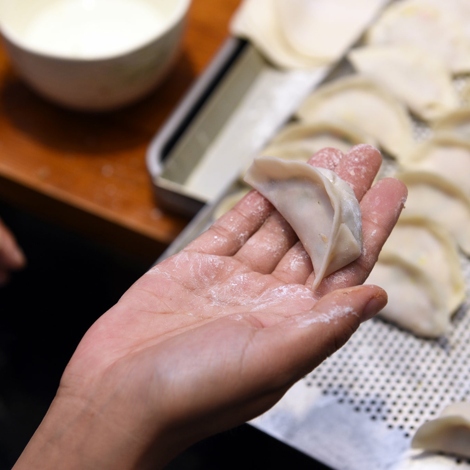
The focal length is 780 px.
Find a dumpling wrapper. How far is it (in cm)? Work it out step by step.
Pixel: (313, 210)
Edge pixels: (266, 156), (354, 259)
Size in pixels = √((354 − 266)² + (259 − 156)²) = 135 px
Actual size ≈ 7.0 cm
Depth = focal length × actual size / size in pixels = 780 × 7.0 / 135 = 40.4 cm
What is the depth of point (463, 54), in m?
0.561
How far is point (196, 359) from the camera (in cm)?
33.8
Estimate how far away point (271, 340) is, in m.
0.340
